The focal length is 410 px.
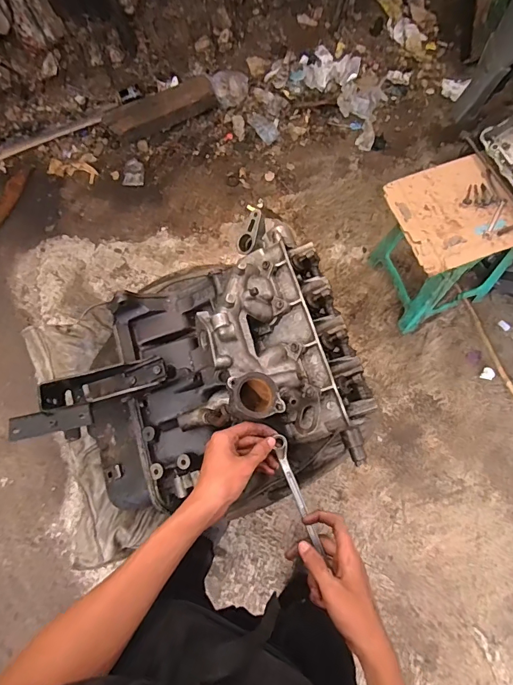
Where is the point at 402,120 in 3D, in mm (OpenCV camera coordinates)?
(580, -886, 1631)

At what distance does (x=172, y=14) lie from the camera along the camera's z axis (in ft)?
4.914

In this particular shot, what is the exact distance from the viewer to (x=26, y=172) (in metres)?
1.570

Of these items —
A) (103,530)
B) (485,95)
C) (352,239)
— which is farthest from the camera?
(352,239)

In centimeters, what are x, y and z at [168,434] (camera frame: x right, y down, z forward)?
(-14.3, 15.0, 66.7)

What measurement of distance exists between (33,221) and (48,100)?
0.493m

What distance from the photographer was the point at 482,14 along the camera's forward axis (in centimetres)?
147.7

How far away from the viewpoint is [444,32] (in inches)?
65.63

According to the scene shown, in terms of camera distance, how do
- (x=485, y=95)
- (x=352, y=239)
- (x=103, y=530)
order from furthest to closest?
1. (x=352, y=239)
2. (x=485, y=95)
3. (x=103, y=530)

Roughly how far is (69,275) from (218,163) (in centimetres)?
71.8

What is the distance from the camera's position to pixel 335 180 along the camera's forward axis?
159.2cm

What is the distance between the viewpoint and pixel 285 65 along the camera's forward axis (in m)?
1.618

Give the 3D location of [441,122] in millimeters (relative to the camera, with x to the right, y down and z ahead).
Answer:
(730, -866, 1610)

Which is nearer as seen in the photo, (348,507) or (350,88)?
(348,507)

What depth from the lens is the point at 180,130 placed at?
5.323 feet

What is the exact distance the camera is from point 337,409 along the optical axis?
59.9 cm

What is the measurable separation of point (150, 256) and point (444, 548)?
54.87 inches

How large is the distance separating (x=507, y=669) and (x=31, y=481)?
151.3 centimetres

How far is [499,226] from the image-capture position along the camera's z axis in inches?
41.32

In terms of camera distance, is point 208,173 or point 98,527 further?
point 208,173

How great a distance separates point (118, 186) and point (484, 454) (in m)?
1.629

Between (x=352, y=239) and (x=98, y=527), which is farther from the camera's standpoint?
(x=352, y=239)

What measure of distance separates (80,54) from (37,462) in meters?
1.500
